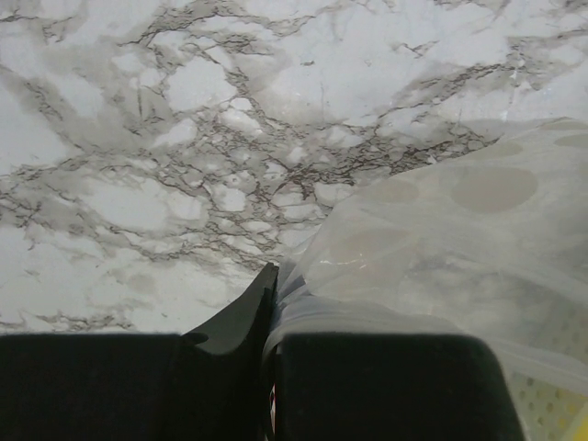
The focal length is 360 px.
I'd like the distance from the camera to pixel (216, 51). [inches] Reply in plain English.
The range from the camera to pixel (216, 51) is 11.2 inches.
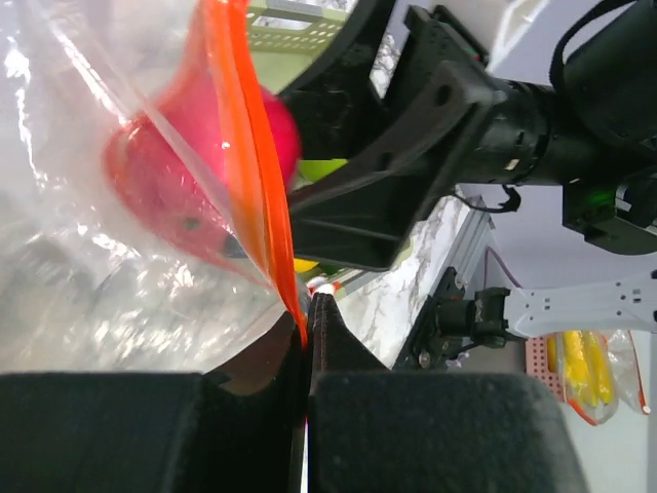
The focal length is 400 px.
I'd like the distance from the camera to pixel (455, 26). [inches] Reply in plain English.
The range from the camera to pixel (455, 26) is 7.1 inches.
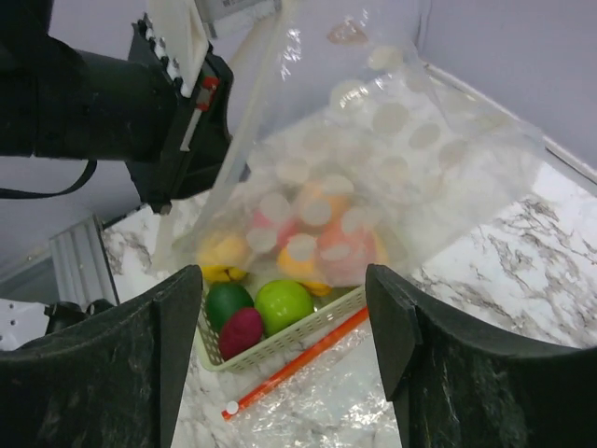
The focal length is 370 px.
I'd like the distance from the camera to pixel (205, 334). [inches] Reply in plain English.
The range from the camera to pixel (205, 334) is 18.4 inches.
